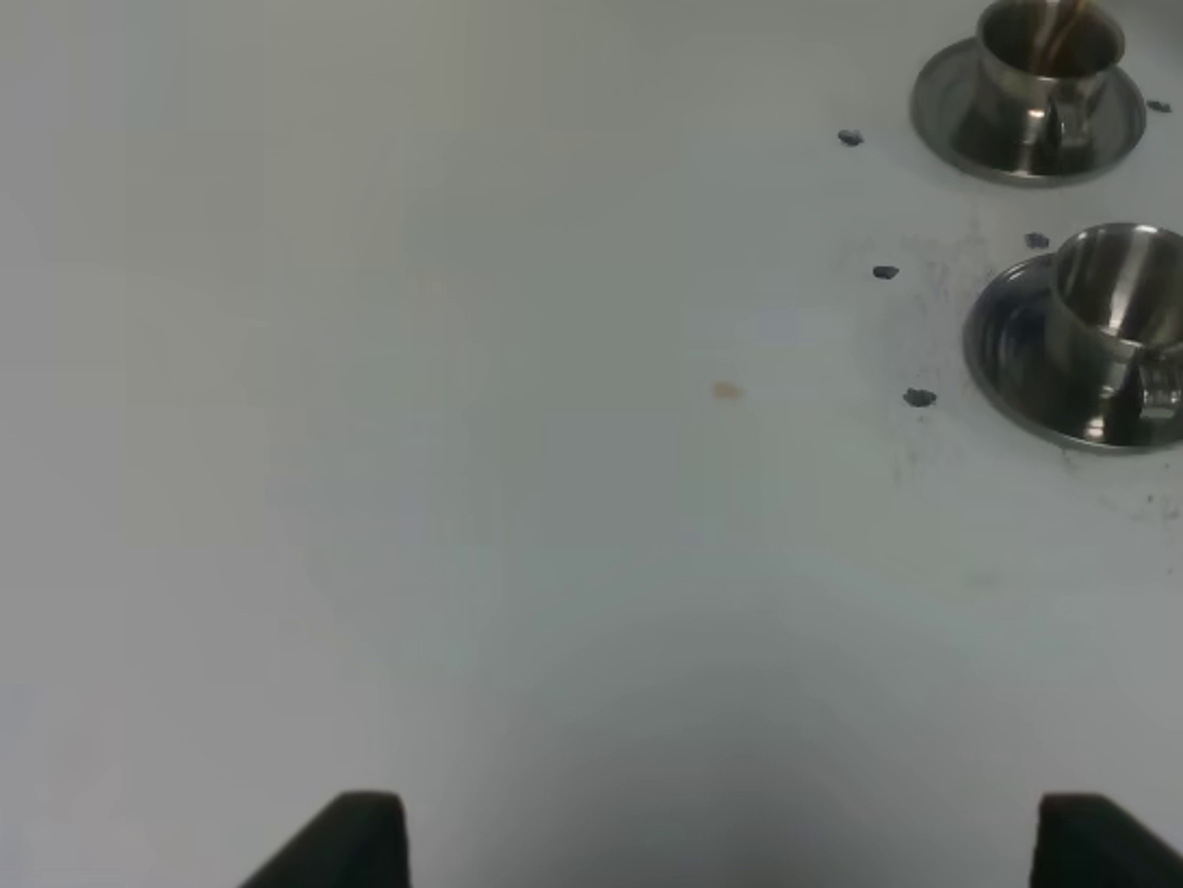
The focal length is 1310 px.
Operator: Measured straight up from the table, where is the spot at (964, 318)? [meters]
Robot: 0.000m
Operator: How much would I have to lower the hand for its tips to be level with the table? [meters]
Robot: 0.243m
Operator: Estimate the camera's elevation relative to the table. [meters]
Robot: 0.362m
